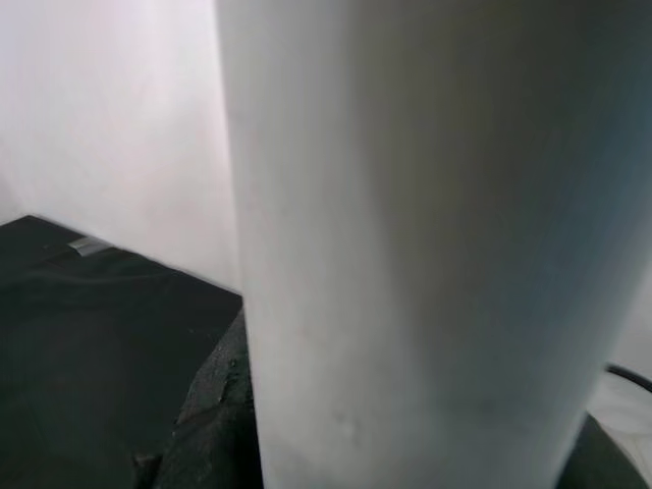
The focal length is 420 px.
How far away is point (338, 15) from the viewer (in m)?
0.05

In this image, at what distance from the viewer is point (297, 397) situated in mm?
54

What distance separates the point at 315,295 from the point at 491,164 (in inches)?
0.99

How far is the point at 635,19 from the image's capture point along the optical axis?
0.05 metres

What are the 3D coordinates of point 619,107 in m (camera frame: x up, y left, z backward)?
(0.015, -0.033, -0.047)

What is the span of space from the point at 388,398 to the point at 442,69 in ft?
0.12

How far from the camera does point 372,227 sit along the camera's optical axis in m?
0.05

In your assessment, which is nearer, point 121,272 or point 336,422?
point 336,422

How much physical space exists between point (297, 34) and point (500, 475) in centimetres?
7.4

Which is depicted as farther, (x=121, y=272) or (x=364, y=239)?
(x=121, y=272)

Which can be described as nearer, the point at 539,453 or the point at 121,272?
the point at 539,453

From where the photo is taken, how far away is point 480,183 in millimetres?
45

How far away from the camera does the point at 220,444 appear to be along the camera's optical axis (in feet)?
0.18

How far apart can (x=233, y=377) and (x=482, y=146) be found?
0.174 feet

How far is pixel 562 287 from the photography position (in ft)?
0.17

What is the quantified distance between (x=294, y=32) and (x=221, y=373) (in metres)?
0.06

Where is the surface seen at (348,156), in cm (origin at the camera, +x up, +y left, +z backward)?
(1.0, -0.2, -4.8)

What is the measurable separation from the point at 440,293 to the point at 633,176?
4.3 cm

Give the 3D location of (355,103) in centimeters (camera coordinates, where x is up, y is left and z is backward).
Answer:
(1.6, -0.3, -4.7)

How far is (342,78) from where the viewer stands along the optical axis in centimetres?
4.8

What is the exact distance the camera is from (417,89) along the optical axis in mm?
45
